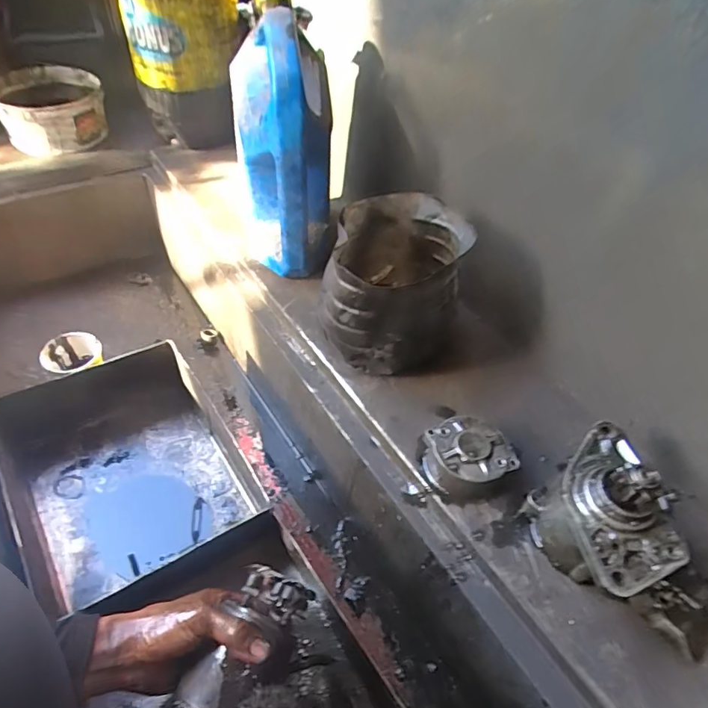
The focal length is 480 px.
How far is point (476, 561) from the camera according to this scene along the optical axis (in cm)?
48.8

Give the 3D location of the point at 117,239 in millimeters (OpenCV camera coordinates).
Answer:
(-492, -234, 992)

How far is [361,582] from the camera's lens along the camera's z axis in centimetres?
63.1

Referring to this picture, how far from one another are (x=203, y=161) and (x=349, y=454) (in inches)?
27.66

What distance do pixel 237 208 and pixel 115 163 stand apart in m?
0.29

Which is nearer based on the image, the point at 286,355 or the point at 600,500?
the point at 600,500

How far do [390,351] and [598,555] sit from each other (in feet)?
0.92

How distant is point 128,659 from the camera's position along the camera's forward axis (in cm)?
36.1

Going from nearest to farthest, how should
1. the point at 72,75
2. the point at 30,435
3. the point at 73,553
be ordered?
the point at 73,553, the point at 30,435, the point at 72,75

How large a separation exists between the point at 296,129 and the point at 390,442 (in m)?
0.36

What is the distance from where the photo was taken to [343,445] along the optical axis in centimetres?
59.1

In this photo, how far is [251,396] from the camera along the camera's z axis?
2.989ft

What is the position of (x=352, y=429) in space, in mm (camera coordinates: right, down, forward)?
(-3, 95, 590)

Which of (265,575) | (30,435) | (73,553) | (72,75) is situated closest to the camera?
(265,575)

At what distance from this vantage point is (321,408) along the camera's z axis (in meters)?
0.63

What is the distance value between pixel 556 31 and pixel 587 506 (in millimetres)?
446

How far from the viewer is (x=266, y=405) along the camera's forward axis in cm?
81.5

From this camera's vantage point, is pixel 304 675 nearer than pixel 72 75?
Yes

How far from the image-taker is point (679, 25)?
16.20 inches

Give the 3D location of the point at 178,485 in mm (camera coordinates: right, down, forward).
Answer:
(-264, 198, 697)

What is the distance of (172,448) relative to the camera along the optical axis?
73.1 cm

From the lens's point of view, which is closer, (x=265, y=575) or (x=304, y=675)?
(x=265, y=575)

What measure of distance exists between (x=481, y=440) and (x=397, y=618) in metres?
0.28
